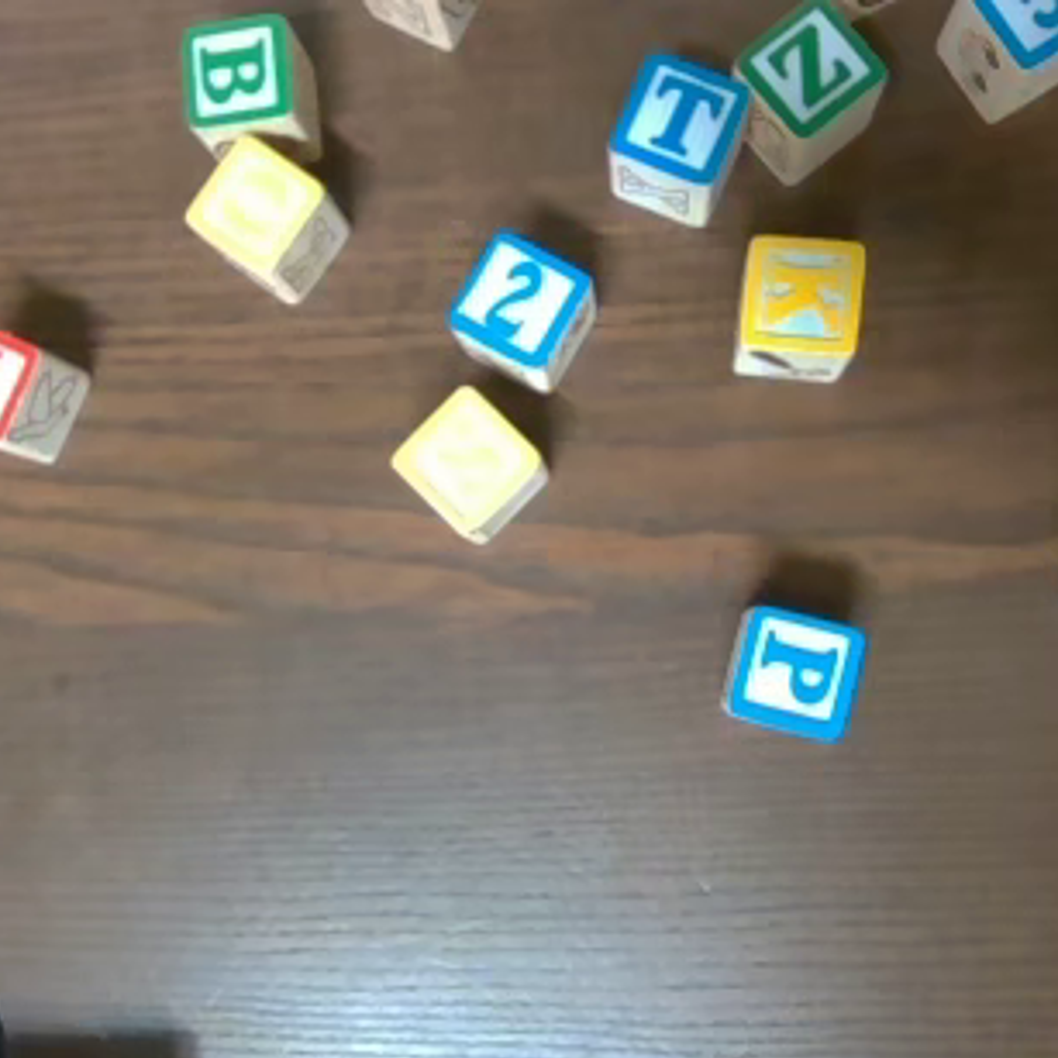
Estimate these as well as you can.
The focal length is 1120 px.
Would the NumPy slice img[:, :img.shape[1] // 2] include the yellow-topped cube at x=267, y=218?
Answer: yes
Swiping on a touchscreen showing this image from the yellow-faced cube at x=466, y=463 straight over to the yellow-topped cube at x=267, y=218, would the swipe go right or left?
Answer: left
